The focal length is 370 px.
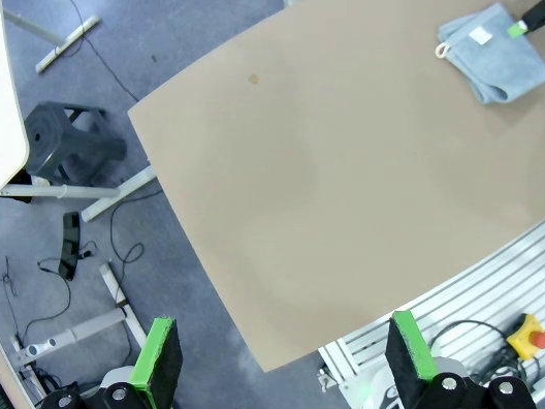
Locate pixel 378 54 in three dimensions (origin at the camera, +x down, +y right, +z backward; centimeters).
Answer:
(-28.0, 19.3, -63.8)

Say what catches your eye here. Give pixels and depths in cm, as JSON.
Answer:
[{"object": "pale blue towel", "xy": [497, 54], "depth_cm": 58.0}]

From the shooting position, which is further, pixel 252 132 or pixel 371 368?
pixel 371 368

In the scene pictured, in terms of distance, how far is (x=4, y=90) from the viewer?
2.724 ft

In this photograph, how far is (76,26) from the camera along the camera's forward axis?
1817 millimetres

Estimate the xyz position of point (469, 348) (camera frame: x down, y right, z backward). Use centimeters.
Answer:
(32.1, 44.2, -71.8)

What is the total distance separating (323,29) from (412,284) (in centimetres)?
50.0

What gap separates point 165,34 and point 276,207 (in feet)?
4.716

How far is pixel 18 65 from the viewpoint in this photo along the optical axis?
1.915 m

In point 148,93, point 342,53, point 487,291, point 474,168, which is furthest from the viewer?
point 148,93

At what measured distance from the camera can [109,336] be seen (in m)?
1.734

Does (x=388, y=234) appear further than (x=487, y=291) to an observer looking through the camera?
No

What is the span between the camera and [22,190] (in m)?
1.086

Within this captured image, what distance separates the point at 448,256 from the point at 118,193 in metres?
1.496

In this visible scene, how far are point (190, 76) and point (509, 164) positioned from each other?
0.633 meters

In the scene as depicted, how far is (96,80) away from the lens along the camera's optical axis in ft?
5.811

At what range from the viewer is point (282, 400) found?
156.9 centimetres

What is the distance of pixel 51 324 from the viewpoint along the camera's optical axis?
1830mm
